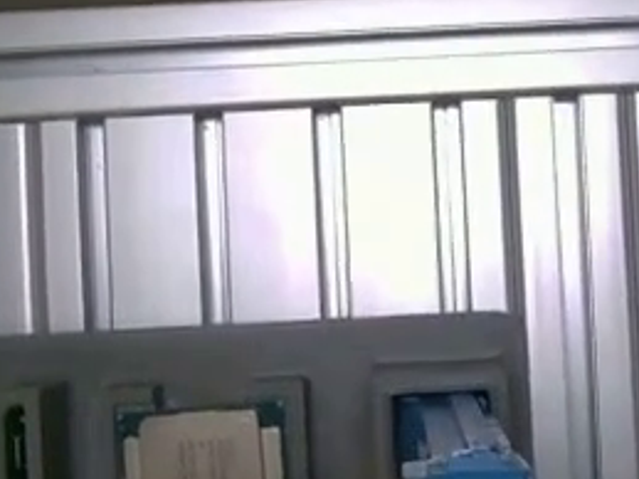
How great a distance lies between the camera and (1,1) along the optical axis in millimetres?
1208

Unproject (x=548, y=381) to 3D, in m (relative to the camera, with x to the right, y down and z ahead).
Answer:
(0.075, 0.046, 0.310)

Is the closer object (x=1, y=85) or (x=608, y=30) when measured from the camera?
(x=608, y=30)

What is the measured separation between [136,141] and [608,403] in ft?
0.581

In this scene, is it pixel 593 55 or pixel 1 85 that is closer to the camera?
pixel 593 55

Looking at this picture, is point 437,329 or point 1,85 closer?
point 437,329

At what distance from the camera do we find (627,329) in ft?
1.013

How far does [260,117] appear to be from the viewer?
1.067ft

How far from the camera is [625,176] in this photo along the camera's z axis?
31.1 cm

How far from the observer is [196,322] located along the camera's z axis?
0.323m

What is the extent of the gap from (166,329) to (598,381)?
5.52 inches

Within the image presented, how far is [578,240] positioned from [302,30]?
11.4 centimetres

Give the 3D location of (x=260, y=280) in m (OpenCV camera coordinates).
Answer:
(-0.019, 0.013, 0.323)

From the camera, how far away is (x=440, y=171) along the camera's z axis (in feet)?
1.046

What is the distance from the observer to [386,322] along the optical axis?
31.0 centimetres

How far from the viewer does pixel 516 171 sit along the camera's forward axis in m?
0.315

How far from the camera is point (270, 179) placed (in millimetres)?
324

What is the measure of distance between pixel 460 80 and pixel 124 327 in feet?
0.448

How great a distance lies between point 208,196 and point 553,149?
0.115 meters

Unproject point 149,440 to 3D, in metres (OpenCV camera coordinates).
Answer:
(-0.051, 0.061, 0.302)

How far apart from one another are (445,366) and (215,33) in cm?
13.2
